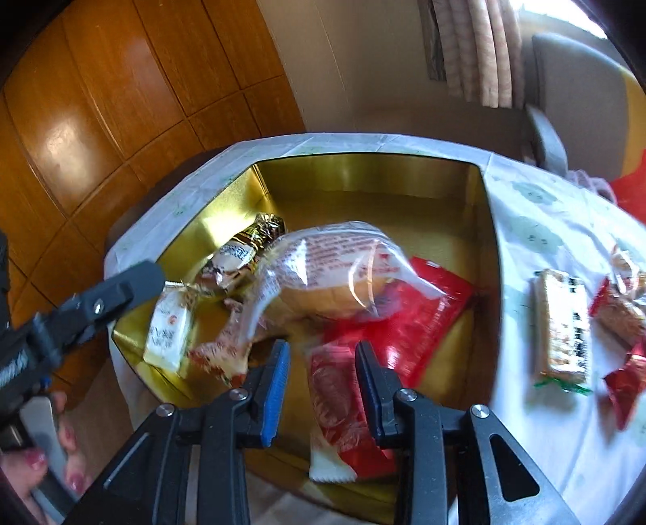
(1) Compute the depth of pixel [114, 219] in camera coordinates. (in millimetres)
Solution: 846 millimetres
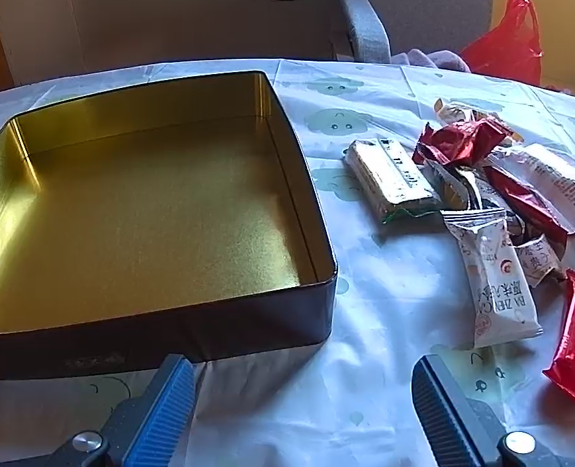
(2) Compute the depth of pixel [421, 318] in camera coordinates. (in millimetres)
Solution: 235 millimetres
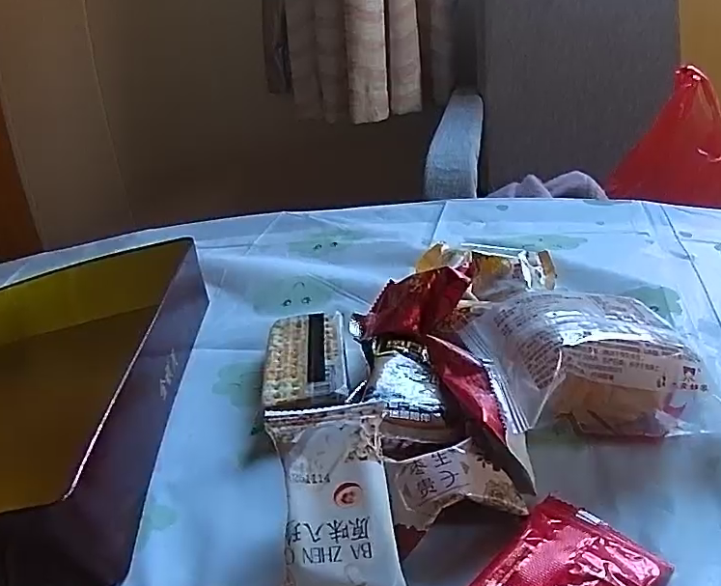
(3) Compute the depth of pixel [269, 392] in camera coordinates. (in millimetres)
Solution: 309 millimetres
